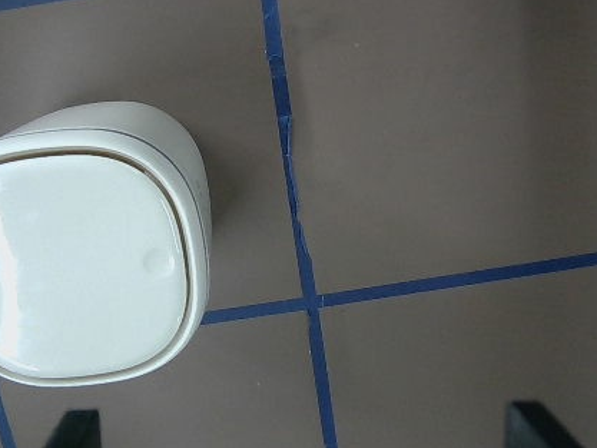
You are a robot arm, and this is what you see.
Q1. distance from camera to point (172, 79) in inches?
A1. 17

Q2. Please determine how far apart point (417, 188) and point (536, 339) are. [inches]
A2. 6

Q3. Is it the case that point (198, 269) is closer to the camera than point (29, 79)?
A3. yep

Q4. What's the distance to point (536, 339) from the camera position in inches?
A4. 20

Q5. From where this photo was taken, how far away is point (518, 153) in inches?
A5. 18

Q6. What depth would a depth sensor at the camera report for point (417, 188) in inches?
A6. 18

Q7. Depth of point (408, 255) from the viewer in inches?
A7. 19

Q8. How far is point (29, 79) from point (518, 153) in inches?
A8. 13

